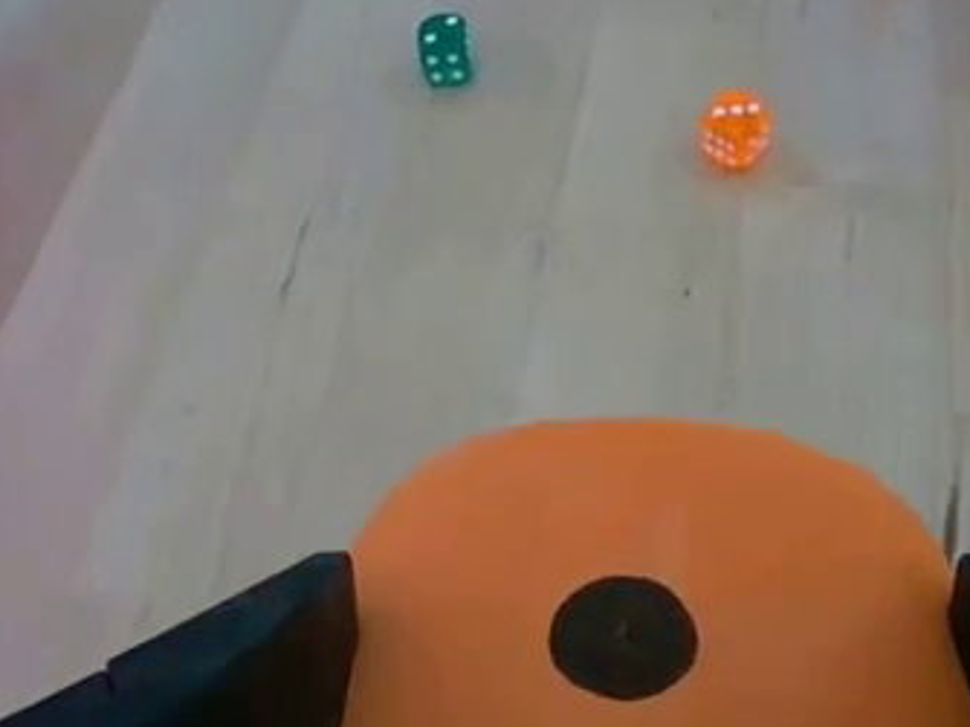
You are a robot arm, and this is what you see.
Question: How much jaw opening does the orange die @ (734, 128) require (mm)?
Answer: 21 millimetres.

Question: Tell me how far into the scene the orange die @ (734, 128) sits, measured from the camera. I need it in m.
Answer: 0.269 metres.

